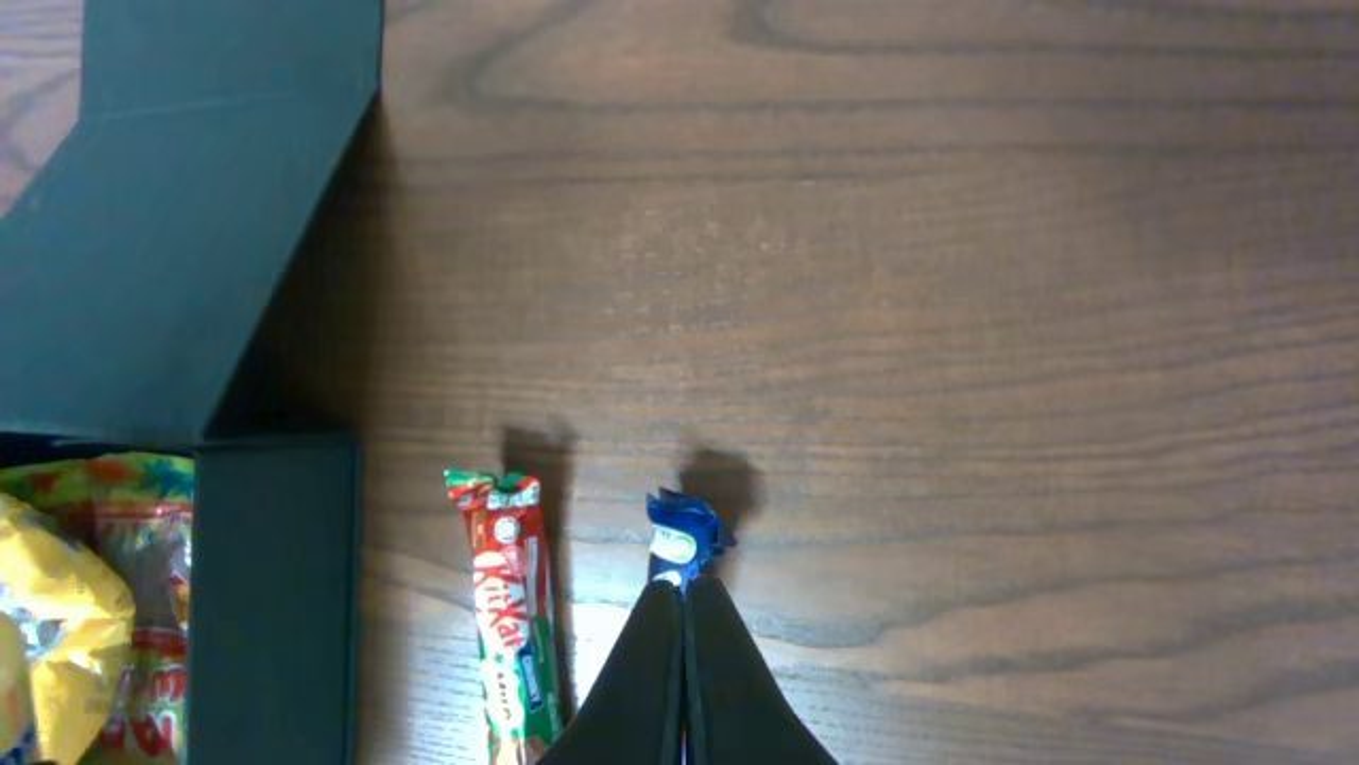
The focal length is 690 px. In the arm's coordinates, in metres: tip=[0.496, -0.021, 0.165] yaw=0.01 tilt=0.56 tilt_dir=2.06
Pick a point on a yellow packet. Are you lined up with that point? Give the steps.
Yellow packet: pixel (64, 596)
Where the gripper would land: (803, 500)
Offset right in the picture: about -0.301 m
Offset up in the picture: about -0.046 m
Picture right, in the arm's axes = (cos(yaw), sin(yaw)) = (cos(0.01), sin(0.01)) = (1.000, 0.010)
Picture up, in the arm's axes = (-sin(yaw), cos(yaw)) = (-0.010, 1.000)
Move = offset right * picture right + offset up * picture up = -0.301 * (1.000, 0.010) + (-0.046) * (-0.010, 1.000) = (-0.301, -0.049) m
Target = tip + move = (0.496, -0.021) + (-0.301, -0.049) = (0.195, -0.070) m
Distance to move = sqrt((-0.301)^2 + (-0.049)^2) = 0.305 m
Lined up (within 0.02 m)? 0.305 >= 0.02, so no
